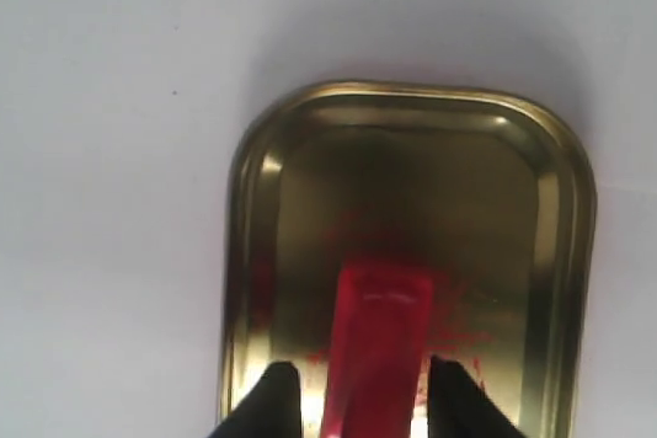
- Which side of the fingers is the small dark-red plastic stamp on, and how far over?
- 0.3 centimeters to the right
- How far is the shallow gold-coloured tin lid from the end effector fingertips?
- 7.2 centimeters
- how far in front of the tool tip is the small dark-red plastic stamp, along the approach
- 1.0 centimeters
